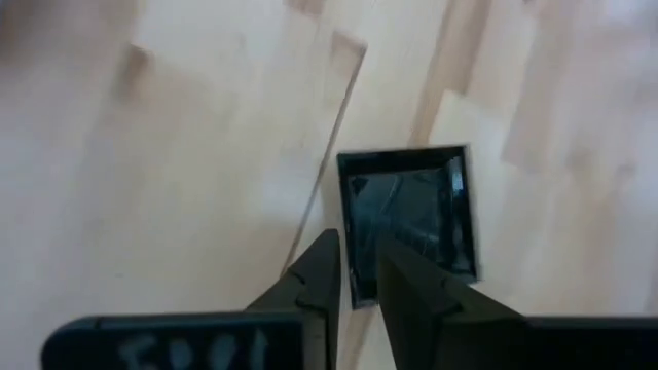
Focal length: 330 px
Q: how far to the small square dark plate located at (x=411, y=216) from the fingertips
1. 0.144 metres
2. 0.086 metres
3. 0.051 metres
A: 3.
